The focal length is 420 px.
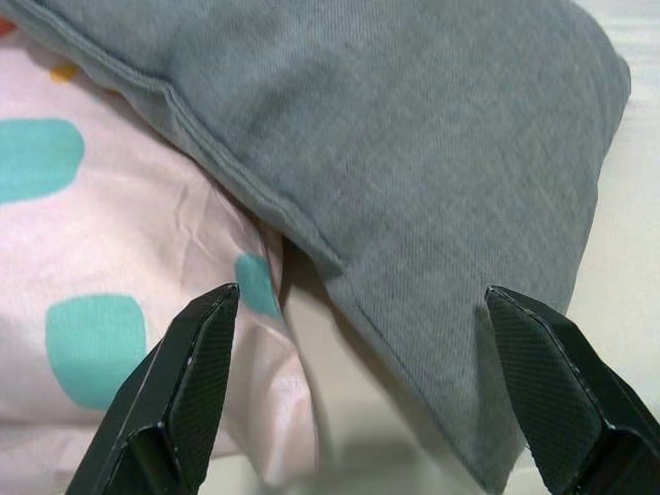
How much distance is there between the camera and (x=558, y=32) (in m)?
0.194

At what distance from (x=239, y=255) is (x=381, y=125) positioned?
0.077 metres

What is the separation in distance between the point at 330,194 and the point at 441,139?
0.135 feet

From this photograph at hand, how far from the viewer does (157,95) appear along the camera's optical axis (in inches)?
6.07

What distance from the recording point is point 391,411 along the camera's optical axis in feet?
0.623

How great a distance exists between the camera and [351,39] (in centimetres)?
14.0

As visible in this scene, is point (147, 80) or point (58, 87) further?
point (58, 87)

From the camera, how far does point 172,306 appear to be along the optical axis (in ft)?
0.460

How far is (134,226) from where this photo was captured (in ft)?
0.512

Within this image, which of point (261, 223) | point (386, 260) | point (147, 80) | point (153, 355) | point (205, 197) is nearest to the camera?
point (153, 355)

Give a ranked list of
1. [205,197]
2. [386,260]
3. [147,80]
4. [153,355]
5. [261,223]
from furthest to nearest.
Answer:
1. [261,223]
2. [205,197]
3. [147,80]
4. [386,260]
5. [153,355]

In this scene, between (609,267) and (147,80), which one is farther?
(609,267)

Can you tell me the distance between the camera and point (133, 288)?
14.1 cm

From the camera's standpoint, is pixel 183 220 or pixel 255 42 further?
pixel 183 220

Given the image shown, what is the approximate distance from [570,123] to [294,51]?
11.7 centimetres

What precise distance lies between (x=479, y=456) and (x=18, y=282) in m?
0.161

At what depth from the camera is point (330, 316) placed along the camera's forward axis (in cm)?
22.5

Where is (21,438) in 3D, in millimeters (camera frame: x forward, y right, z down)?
(175, -129, 81)

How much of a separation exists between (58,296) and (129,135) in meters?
0.080

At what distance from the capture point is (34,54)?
8.36 inches

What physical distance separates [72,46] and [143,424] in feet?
0.519

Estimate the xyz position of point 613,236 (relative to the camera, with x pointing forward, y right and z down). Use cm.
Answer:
(23.3, 15.7, -0.4)

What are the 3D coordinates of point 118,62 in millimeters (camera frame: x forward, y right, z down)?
(156, -79, -68)
